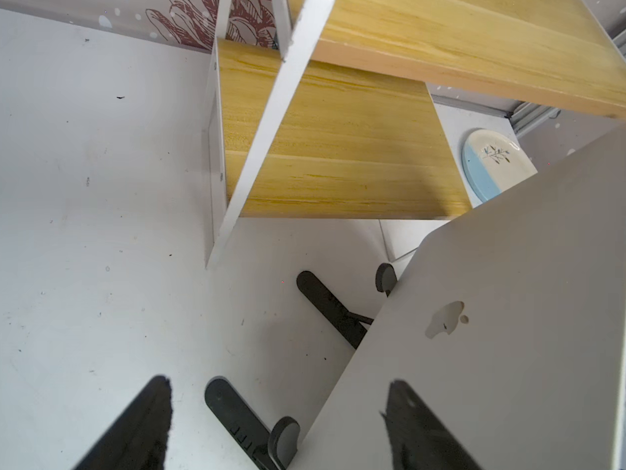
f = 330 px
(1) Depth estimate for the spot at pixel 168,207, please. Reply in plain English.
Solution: Maybe 42.5 centimetres.
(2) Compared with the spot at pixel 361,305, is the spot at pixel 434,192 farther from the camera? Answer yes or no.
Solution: no
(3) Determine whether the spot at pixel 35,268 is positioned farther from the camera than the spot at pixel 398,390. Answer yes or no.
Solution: yes
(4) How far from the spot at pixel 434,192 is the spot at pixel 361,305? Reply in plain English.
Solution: My estimate is 18.8 centimetres.
